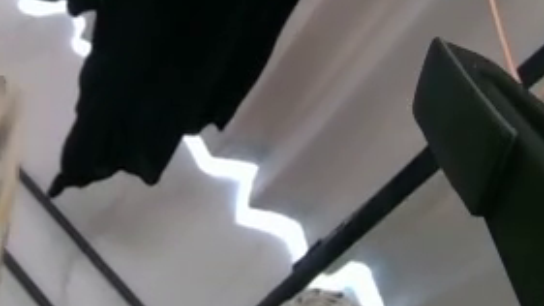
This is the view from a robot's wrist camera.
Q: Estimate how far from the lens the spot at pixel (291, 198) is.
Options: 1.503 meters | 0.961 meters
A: 1.503 meters
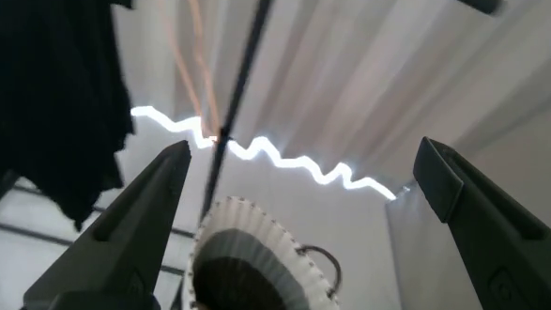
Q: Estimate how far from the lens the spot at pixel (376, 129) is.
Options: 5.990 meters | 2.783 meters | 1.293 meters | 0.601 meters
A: 1.293 meters
